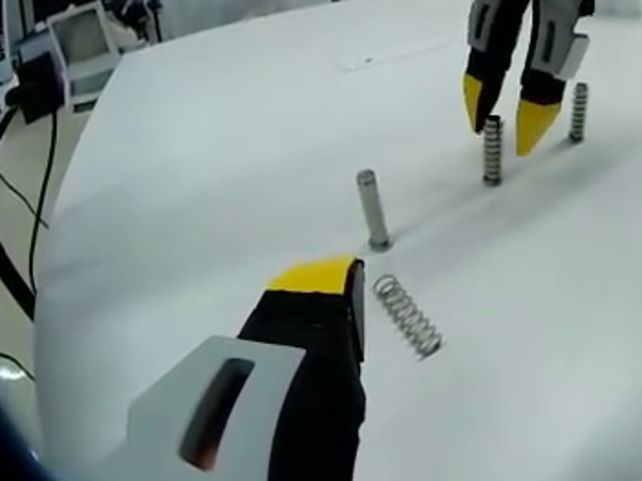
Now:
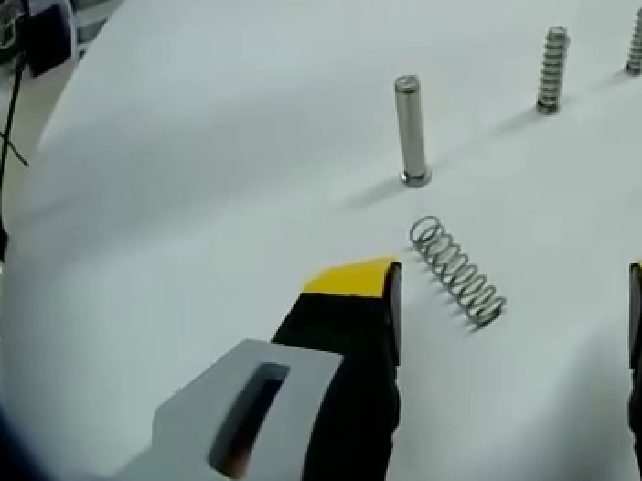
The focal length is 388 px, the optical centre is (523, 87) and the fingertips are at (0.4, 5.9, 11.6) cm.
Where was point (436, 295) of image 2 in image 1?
[393, 334]
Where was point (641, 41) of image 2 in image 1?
[580, 112]
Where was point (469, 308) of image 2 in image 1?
[415, 342]
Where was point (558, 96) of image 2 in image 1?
[500, 171]
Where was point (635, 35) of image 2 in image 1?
[575, 107]
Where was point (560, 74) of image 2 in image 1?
[500, 152]
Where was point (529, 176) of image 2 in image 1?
[472, 242]
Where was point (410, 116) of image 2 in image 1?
[369, 202]
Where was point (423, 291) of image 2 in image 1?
[384, 331]
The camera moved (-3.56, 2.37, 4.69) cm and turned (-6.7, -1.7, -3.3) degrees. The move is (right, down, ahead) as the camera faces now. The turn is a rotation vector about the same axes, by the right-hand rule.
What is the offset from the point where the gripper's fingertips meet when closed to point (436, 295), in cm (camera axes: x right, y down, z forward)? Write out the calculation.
Same point in image 1: (393, 334)
Lens distortion: too large to triangulate
Depth by eye ≈ 13.7 cm
Right of the camera ≈ -3.5 cm
Down from the camera ≈ 8.4 cm
Offset = (right, down, depth) − fingertips = (-3.5, 8.4, 13.7) − (0.4, 5.9, 11.6) = (-3.9, 2.5, 2.1) cm
Is that point where the fingertips would close? no
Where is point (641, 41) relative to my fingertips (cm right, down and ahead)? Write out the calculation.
Same point in image 1: (580, 112)
Lens distortion: too large to triangulate
Depth by eye ≈ 31.3 cm
Right of the camera ≈ 9.9 cm
Down from the camera ≈ -3.9 cm
Offset = (right, down, depth) − fingertips = (9.9, -3.9, 31.3) − (0.4, 5.9, 11.6) = (9.5, -9.8, 19.7) cm
Is that point where the fingertips would close? no
